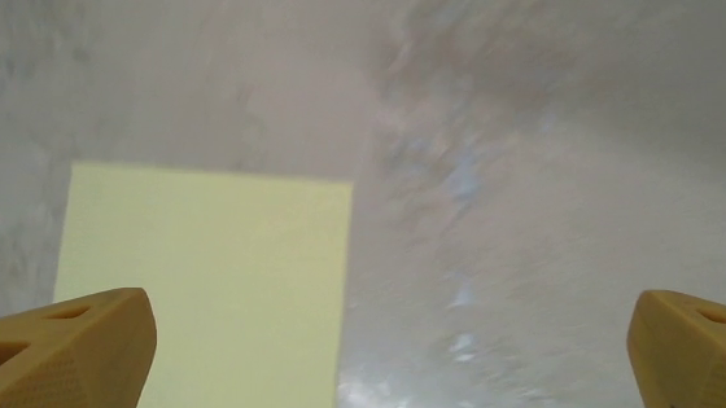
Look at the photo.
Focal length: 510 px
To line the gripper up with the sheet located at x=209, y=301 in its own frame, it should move 93 mm left and 123 mm down.
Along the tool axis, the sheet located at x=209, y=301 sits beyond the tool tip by 122 mm.
